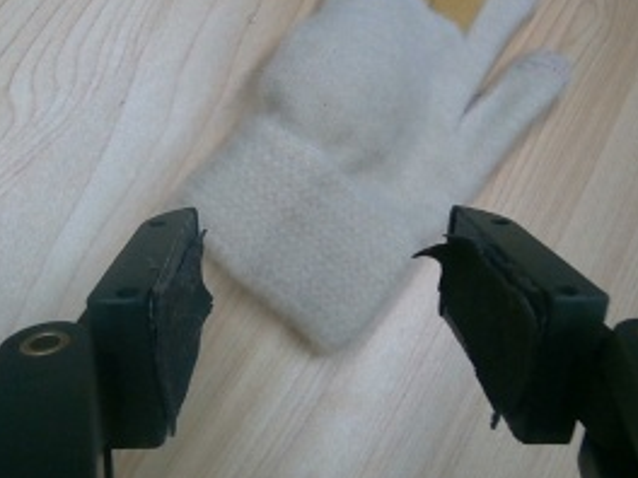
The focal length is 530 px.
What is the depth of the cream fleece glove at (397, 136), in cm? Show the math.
Physical size ≈ 9.0 cm
Endpoints: (283, 42), (471, 197)
Size in the image = √((471 − 283)² + (197 − 42)²) = 244 px
Depth = focal length × physical size ÷ size in the image = 530 × 9.0 ÷ 244 = 19.5 cm
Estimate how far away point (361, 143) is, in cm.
17.7
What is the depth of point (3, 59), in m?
0.184
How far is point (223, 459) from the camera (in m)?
0.165
